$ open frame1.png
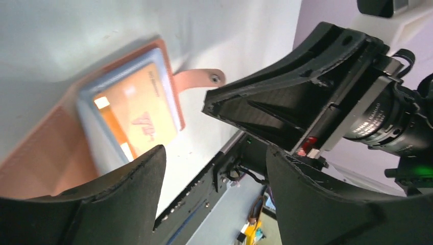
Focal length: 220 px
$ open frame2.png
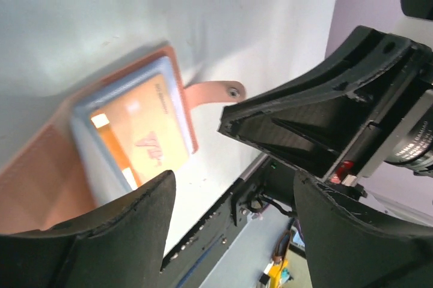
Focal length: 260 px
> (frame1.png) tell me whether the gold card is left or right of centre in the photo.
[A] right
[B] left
[B] left
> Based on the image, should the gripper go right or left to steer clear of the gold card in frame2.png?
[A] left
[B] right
[B] right
